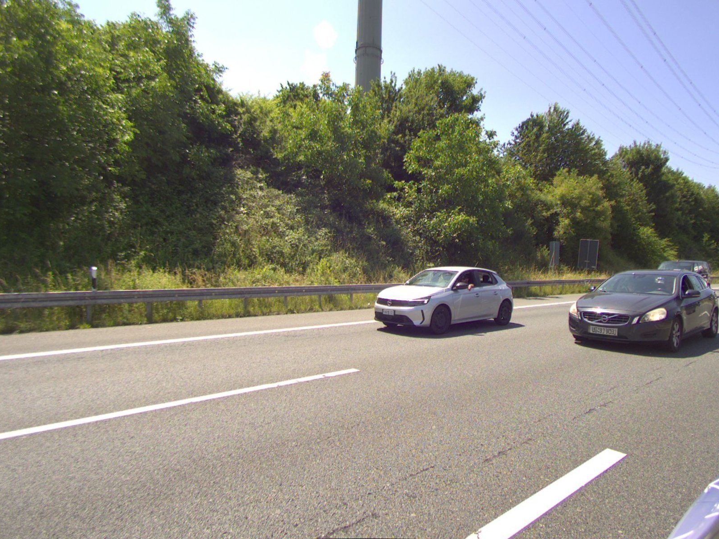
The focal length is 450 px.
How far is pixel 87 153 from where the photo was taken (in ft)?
50.2

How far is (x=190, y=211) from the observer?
18304 millimetres

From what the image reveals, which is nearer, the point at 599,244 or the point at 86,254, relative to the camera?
the point at 86,254

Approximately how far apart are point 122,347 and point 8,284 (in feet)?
18.9

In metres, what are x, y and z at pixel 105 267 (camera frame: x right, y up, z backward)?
(-7.67, 0.05, -13.59)

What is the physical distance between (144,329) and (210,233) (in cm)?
770

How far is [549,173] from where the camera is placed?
41.6 metres

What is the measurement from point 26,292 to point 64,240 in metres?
4.78

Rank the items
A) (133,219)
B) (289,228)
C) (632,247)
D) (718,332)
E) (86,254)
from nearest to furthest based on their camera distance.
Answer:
(718,332), (86,254), (133,219), (289,228), (632,247)

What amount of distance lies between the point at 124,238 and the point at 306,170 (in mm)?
11018

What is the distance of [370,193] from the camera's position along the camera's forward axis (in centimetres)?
2455

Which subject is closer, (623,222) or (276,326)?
(276,326)

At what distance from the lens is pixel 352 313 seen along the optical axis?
13.4 metres

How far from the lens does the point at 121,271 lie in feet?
44.5

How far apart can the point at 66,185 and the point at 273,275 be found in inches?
273

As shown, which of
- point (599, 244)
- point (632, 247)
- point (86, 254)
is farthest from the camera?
point (632, 247)

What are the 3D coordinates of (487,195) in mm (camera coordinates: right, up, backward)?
(7166, 3999, -24739)

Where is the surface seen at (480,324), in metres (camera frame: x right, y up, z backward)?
(3.00, -1.33, -11.09)

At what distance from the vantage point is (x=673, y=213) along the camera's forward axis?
59584 mm

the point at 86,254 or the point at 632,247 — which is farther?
the point at 632,247

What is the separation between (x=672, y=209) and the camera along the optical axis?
5937 centimetres

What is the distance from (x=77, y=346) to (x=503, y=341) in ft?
25.7

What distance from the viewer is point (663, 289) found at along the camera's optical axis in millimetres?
8602
